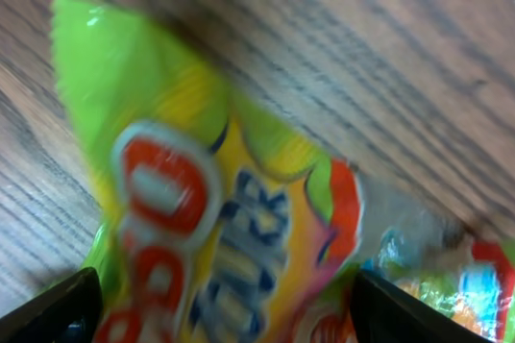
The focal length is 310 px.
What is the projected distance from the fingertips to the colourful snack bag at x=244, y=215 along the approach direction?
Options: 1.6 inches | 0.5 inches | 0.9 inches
0.5 inches
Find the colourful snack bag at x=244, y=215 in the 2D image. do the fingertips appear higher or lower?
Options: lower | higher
lower
